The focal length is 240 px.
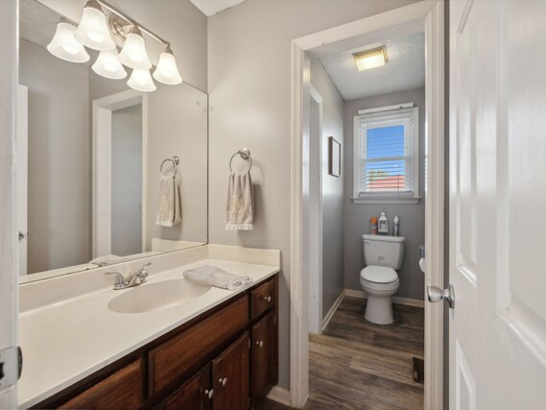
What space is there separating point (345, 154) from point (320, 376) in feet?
7.85

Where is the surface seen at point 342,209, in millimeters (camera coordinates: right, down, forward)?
(871, 60, 3011)

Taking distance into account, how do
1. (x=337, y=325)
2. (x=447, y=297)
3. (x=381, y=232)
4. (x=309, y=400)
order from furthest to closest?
(x=381, y=232)
(x=337, y=325)
(x=309, y=400)
(x=447, y=297)

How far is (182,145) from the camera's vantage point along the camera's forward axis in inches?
62.9

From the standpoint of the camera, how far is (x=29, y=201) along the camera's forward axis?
953mm

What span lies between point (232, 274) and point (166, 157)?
82 cm

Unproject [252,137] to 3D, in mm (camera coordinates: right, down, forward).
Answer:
(-131, -441, 1583)

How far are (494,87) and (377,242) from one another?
2.57 metres

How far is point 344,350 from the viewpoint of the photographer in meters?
1.97

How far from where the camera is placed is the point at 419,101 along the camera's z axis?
2696 mm

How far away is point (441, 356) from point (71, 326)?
155 centimetres

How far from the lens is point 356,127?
2.99m

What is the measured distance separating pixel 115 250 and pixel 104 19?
107cm

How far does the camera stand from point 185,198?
64.5 inches

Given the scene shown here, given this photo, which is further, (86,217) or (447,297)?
(86,217)

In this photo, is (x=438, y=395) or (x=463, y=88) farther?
(x=438, y=395)

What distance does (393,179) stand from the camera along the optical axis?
9.34 feet

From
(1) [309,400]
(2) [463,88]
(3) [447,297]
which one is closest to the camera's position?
(2) [463,88]

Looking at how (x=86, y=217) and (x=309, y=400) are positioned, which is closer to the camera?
(x=86, y=217)

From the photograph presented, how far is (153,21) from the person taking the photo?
1385 millimetres

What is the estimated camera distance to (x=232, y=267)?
4.91 ft

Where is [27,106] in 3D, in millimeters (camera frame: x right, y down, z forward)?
(-942, -380, 938)

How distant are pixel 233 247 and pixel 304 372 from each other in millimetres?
892
